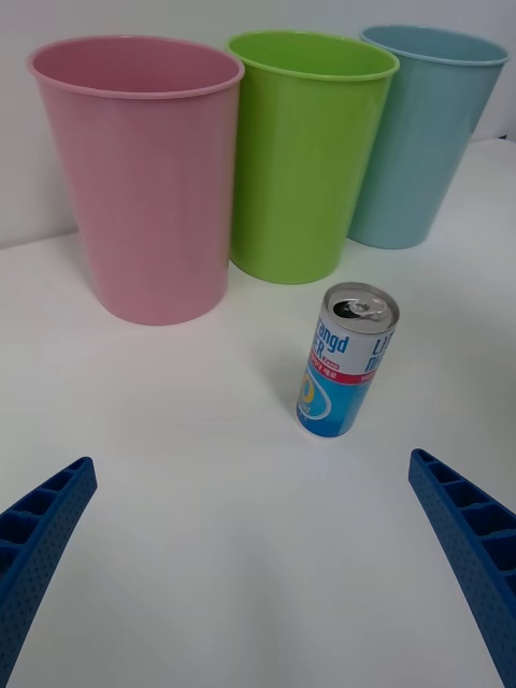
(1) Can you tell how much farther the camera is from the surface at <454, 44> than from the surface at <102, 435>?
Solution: About 16 cm.
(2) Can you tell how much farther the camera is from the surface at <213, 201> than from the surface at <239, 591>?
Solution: About 10 cm.
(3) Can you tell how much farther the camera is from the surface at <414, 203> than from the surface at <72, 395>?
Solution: About 15 cm.
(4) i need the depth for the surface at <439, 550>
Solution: About 30 cm.
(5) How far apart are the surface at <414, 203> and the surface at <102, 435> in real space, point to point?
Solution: About 45 cm.
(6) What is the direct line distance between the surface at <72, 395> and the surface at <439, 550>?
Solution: About 32 cm.
